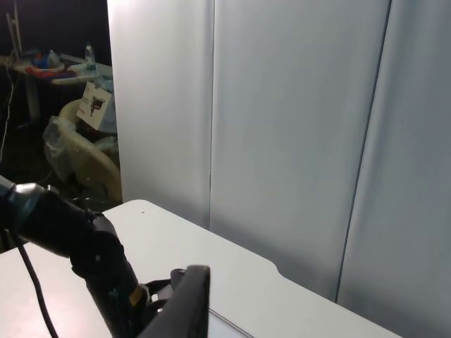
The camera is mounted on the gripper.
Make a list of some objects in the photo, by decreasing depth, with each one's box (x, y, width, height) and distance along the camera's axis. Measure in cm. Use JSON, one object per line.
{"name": "white table", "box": [0, 54, 112, 67], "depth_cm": 316.2}
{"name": "clear plastic bottle", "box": [85, 42, 11, 29], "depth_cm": 275.7}
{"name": "white cardboard box", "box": [77, 82, 39, 50], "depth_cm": 218.0}
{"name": "clear plastic bag", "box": [43, 116, 33, 64], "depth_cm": 213.2}
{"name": "beige plastic chair", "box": [58, 99, 64, 105], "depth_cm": 212.6}
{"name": "white table", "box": [0, 201, 398, 137], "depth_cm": 91.4}

